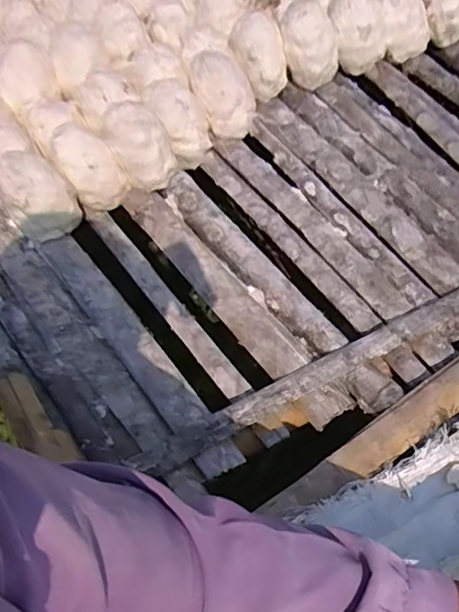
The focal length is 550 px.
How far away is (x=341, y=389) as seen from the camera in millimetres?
648

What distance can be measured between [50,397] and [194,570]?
424 millimetres

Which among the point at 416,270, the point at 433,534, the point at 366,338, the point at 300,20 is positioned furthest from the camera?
the point at 300,20

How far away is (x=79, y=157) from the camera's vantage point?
31.65 inches

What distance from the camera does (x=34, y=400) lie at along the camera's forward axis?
65.5 cm

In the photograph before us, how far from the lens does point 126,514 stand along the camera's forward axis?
265 millimetres

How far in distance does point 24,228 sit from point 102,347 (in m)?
0.197

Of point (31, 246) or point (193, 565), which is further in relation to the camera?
point (31, 246)

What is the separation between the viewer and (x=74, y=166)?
80.8 centimetres

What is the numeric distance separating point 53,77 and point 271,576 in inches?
30.77

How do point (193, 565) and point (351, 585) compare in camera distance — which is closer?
point (193, 565)

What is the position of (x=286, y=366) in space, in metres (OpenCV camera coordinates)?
(0.072, 0.079, 0.675)

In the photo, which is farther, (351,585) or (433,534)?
(433,534)

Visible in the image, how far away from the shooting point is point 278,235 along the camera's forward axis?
0.812 m

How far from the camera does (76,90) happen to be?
35.39 inches

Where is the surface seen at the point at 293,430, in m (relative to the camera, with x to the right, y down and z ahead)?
(0.081, 0.158, 0.667)

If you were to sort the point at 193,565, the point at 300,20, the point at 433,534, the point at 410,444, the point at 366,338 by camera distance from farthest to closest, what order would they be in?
1. the point at 300,20
2. the point at 366,338
3. the point at 410,444
4. the point at 433,534
5. the point at 193,565

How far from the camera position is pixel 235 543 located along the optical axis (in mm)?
329

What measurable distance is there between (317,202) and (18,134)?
392 millimetres

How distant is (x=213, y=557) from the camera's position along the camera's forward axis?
304 mm

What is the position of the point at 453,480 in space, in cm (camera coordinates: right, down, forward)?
(23.7, 18.5, 53.7)

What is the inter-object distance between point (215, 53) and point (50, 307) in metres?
0.431

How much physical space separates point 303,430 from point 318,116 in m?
0.513
